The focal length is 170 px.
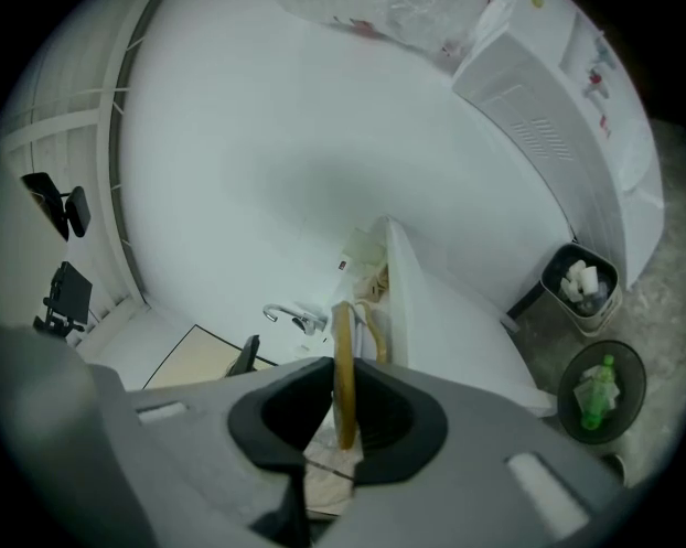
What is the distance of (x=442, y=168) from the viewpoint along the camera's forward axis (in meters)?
0.354

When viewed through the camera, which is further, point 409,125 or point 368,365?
point 409,125

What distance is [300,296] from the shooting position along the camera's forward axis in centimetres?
69.0

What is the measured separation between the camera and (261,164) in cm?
43.3

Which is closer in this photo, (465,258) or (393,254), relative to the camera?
(393,254)

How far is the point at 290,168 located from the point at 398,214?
340 mm

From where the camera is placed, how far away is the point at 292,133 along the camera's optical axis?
0.374 m

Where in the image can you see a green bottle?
[601, 393]

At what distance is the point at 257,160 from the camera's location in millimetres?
427

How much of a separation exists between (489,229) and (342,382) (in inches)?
22.48

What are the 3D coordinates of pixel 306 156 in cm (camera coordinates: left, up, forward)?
(10.2, 32.9, 40.4)

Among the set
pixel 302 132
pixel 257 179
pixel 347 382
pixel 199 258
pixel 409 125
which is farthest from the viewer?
pixel 199 258

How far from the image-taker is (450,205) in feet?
1.304

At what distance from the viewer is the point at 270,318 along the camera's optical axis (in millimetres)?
546

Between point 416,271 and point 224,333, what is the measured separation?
1418mm

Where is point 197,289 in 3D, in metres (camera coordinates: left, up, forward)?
(0.927, -0.098, 0.869)

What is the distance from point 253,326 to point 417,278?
3.332 feet

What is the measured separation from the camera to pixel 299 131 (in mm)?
369
